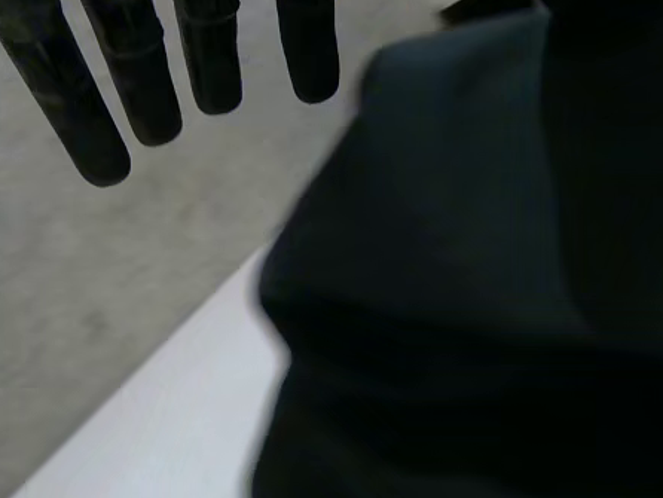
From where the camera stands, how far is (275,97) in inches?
41.10

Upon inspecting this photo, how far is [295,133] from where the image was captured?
1066 mm

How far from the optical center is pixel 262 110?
1.004 m

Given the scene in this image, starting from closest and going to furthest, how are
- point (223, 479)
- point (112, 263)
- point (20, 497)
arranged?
point (223, 479)
point (20, 497)
point (112, 263)

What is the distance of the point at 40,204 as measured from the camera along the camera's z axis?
635 mm

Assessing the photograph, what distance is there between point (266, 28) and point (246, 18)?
53 mm

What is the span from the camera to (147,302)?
71.1 cm

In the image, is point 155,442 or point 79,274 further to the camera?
point 79,274

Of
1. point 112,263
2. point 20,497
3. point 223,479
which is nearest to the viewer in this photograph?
point 223,479

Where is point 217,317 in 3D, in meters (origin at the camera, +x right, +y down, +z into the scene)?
(-0.127, 0.077, 0.647)

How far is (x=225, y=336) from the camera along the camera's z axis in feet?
1.875

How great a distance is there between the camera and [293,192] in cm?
101.2

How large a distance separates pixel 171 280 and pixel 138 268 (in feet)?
0.163

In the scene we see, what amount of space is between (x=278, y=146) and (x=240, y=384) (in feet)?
2.063

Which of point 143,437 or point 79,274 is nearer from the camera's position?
point 143,437

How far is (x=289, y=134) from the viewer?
1.047 m

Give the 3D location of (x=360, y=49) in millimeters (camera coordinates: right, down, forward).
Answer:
(64, -447, 1333)

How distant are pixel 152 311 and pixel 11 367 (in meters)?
0.184

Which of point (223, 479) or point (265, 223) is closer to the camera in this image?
point (223, 479)

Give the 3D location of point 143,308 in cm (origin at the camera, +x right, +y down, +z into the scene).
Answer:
(-23.0, 7.3, 70.3)

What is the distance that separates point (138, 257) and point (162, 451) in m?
0.351

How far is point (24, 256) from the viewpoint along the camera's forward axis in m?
0.604

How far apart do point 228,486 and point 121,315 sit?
0.396 m
